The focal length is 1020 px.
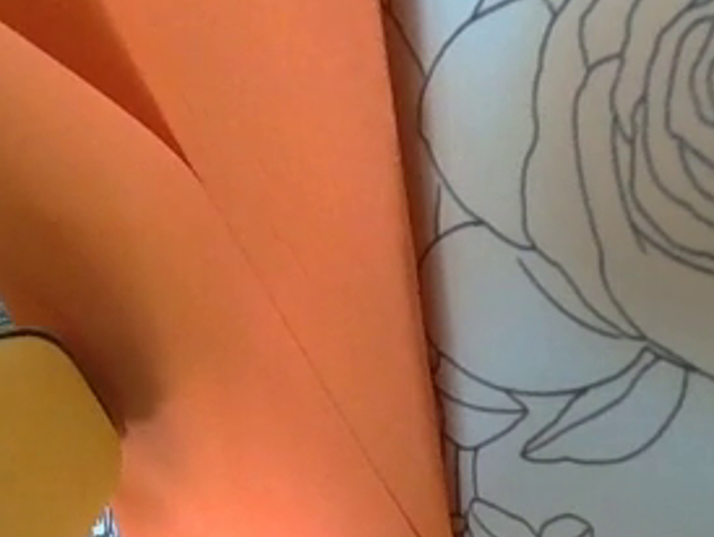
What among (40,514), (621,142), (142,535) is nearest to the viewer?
(621,142)

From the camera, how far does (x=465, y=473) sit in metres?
0.07

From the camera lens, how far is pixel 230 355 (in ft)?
0.28

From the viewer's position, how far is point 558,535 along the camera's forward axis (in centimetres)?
6.7

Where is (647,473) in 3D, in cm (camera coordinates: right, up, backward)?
(1.8, -1.2, -6.0)

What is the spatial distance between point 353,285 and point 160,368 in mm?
27

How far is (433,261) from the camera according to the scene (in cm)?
6.9

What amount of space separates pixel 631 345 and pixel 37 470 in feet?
0.17

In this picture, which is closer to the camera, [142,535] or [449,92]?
[449,92]

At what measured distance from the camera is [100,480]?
0.296ft

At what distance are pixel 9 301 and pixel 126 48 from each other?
36 millimetres

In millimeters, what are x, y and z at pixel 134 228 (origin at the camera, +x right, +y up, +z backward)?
(-19, 3, -87)

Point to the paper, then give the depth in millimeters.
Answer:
(222,228), 80 millimeters

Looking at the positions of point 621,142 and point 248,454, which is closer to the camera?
point 621,142

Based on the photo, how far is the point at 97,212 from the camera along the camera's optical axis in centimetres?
9.0

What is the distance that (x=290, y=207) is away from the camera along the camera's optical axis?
0.07 meters

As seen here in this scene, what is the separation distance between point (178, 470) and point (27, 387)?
16 millimetres

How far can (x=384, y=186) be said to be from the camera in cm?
6.8
